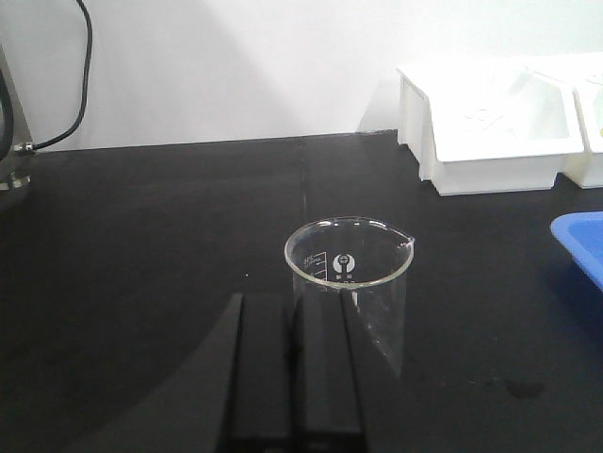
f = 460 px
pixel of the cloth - Cloth not visible.
